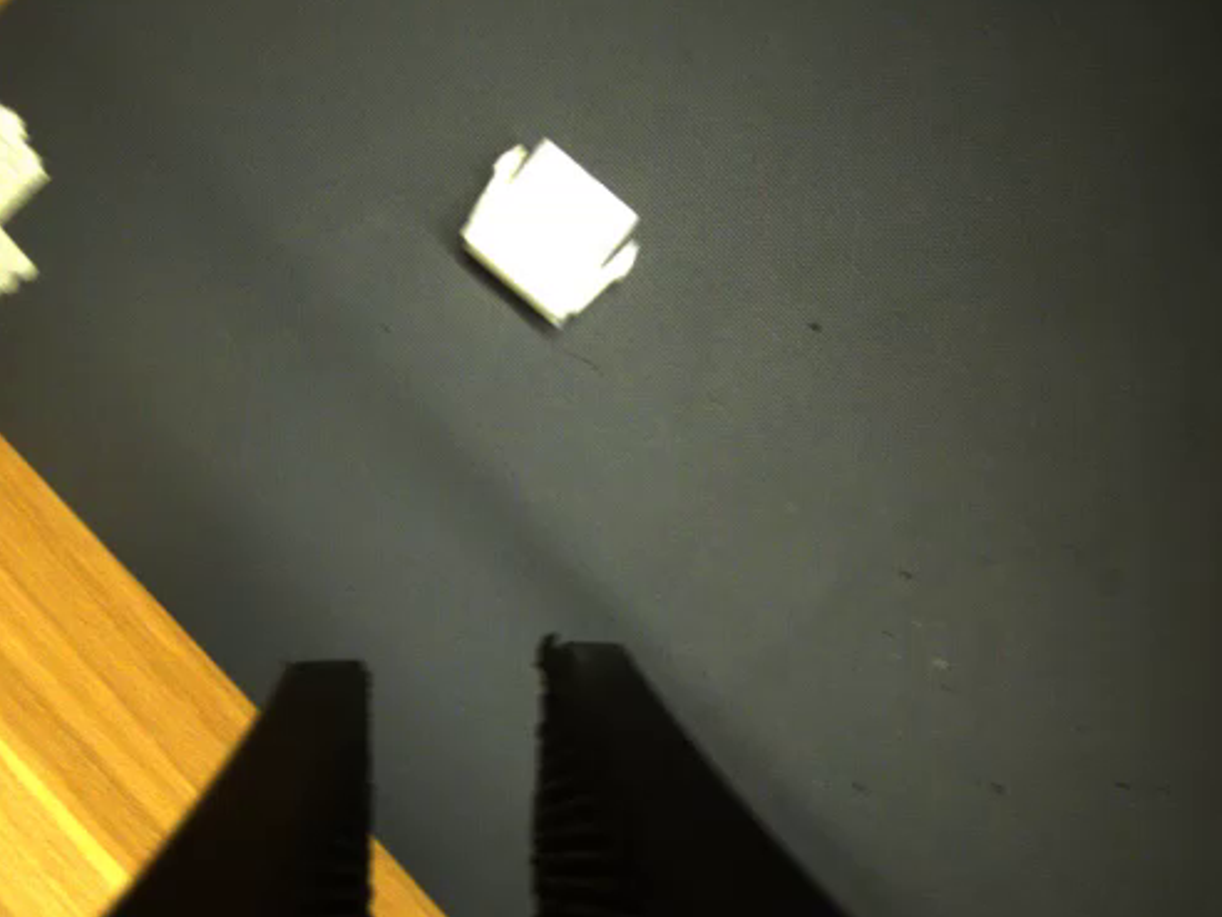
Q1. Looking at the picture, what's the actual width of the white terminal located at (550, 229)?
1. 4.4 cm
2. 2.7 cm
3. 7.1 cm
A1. 2

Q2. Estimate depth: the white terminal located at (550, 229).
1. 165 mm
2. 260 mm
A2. 2

